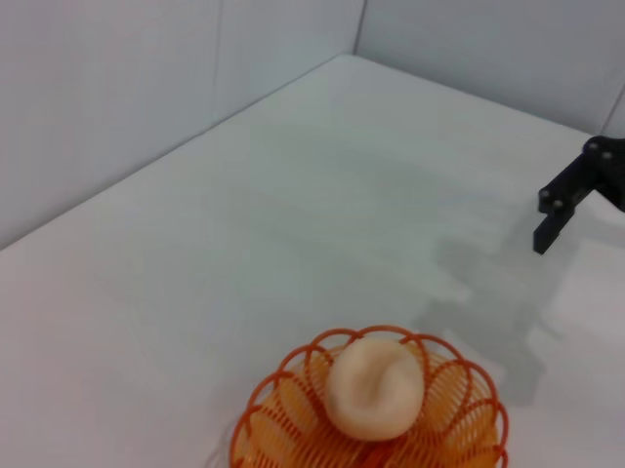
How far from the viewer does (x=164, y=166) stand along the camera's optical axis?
0.585 metres

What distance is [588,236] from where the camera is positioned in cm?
60.6

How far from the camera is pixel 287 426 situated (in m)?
0.358

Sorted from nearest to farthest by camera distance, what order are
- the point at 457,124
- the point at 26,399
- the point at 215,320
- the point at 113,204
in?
the point at 26,399, the point at 215,320, the point at 113,204, the point at 457,124

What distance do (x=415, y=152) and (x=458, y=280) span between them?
0.731ft

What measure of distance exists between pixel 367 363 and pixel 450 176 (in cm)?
35.2

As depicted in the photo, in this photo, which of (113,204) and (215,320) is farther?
(113,204)

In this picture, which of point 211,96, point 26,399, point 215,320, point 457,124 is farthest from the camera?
point 457,124

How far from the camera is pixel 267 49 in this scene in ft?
2.295

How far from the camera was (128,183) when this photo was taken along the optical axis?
1.808 ft

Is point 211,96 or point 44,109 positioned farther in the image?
point 211,96

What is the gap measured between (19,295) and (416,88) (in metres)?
0.615

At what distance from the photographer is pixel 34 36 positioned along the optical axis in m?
0.412

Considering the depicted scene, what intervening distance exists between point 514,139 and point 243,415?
0.557 m

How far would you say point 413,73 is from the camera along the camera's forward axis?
91.1 cm

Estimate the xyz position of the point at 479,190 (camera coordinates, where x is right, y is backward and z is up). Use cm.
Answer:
(18.7, -64.3, 5.0)

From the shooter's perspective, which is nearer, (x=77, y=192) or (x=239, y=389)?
(x=239, y=389)

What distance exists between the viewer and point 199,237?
19.89 inches

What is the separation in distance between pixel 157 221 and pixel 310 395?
223 millimetres

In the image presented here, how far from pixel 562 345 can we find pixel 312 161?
30.6 cm

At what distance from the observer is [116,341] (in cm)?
40.3

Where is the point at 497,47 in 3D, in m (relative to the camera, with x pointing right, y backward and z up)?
(0.267, -0.836, 0.264)

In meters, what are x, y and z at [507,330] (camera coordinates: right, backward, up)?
(0.159, -0.474, -0.074)
